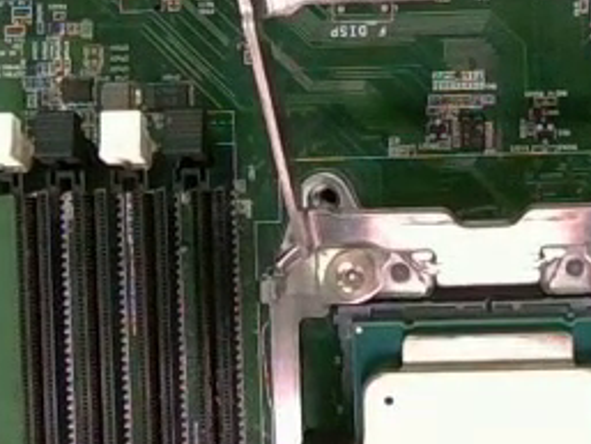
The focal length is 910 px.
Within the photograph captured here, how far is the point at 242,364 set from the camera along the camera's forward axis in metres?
0.165

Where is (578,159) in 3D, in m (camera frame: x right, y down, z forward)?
(0.049, -0.010, 0.152)

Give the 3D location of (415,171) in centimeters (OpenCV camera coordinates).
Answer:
(2.1, -0.9, 15.7)

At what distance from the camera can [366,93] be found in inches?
6.16

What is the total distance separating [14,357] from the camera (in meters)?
0.172

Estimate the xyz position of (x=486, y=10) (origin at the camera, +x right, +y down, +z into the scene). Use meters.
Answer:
(0.033, -0.036, 0.151)

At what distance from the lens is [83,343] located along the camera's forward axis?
0.169 m

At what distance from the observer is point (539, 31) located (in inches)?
5.90

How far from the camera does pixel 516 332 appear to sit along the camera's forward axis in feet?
0.494

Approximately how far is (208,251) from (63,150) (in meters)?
0.030

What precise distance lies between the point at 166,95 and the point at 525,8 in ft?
0.211

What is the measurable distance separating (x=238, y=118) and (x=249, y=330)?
0.121 feet

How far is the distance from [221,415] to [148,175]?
0.044 metres

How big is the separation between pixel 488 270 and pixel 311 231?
0.031m

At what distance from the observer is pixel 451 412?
5.93 inches

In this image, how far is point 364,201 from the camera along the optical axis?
0.159 metres

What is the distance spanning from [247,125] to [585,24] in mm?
61

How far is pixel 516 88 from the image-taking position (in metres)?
0.152
